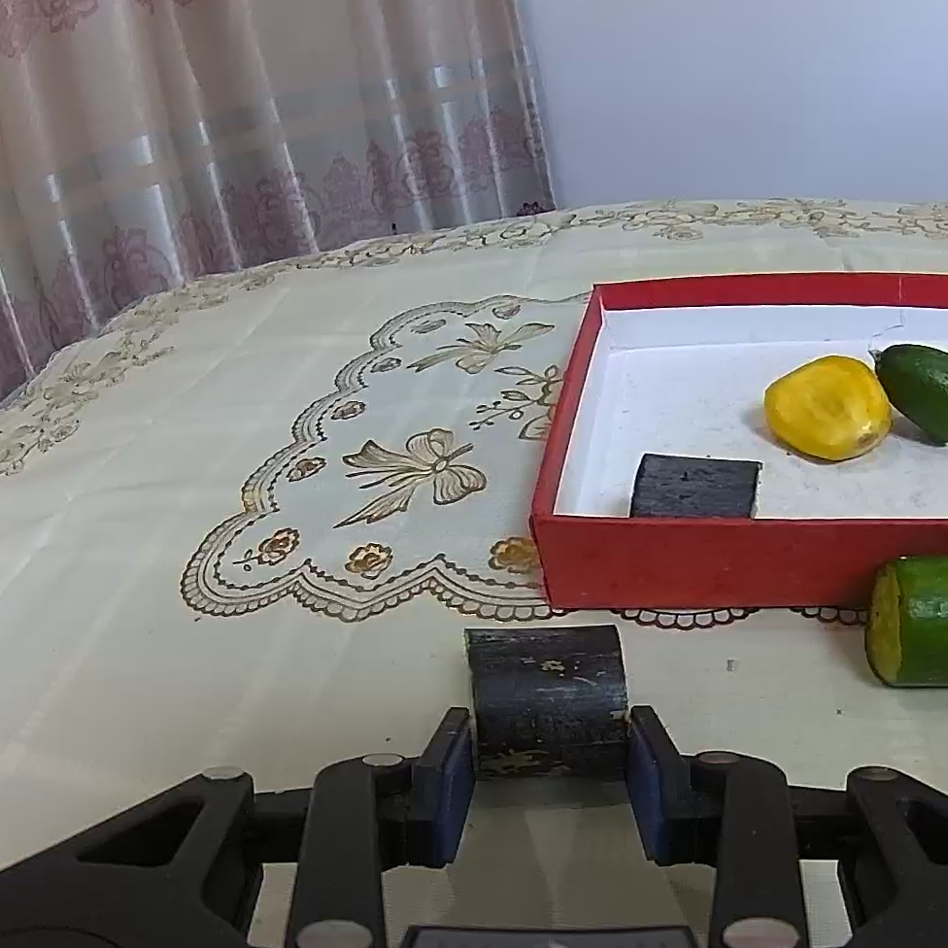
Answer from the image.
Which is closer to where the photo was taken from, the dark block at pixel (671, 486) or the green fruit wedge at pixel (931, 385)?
dark block
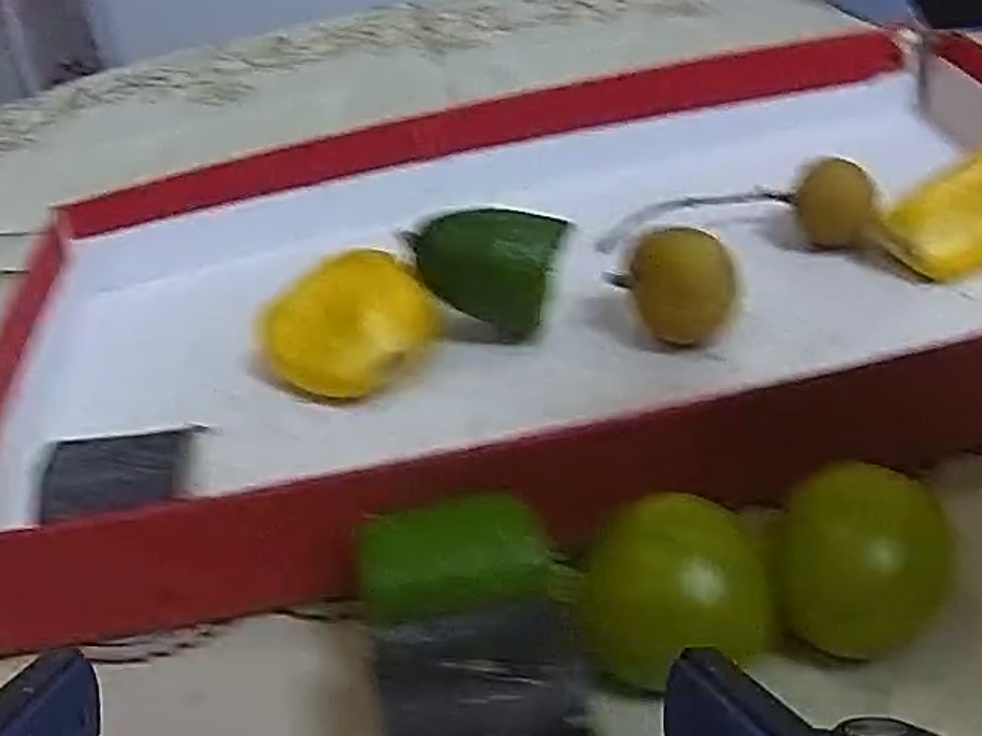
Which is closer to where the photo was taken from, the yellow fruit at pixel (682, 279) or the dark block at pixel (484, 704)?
dark block
